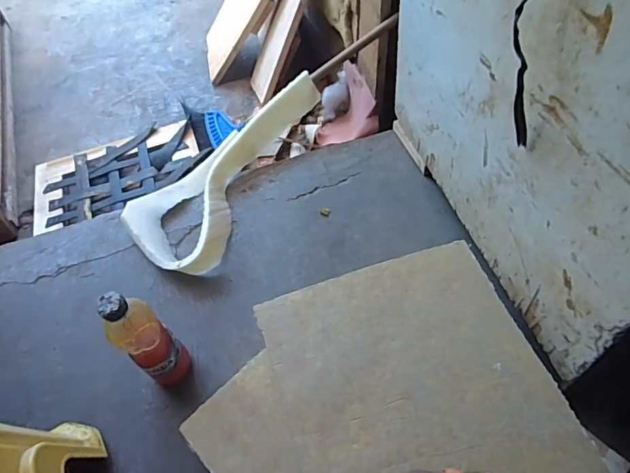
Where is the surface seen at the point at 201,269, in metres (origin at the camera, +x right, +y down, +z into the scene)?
(-0.196, 0.057, 0.798)

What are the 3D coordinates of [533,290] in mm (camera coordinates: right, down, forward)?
(295, 73, 623)

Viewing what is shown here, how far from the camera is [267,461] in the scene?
56.0 centimetres

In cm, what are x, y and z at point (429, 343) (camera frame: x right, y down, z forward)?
(14.4, 13.4, 57.8)

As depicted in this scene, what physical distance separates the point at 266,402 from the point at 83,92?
3.693 feet

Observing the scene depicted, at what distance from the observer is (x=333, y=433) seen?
1.730ft

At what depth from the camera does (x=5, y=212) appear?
1.02 metres

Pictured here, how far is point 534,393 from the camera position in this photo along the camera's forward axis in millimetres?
538

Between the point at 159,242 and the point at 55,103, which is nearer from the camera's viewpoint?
the point at 159,242

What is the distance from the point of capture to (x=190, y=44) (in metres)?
1.42

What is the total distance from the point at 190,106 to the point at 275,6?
0.34m

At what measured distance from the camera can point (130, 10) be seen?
1.56 metres

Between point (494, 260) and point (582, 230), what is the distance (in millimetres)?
220

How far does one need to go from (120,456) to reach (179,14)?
135.6 cm

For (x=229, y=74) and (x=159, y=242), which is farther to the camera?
(x=229, y=74)

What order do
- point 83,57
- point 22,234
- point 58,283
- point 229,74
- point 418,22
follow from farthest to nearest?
point 83,57, point 229,74, point 22,234, point 58,283, point 418,22

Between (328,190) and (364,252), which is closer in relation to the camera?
(364,252)

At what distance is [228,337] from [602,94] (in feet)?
1.94

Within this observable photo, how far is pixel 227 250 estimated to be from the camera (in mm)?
823

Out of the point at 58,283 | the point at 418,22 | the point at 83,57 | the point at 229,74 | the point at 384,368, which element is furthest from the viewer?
the point at 83,57

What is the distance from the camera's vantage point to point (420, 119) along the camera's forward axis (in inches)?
32.60

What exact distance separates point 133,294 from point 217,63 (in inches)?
30.70

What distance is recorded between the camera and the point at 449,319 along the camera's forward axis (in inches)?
23.63
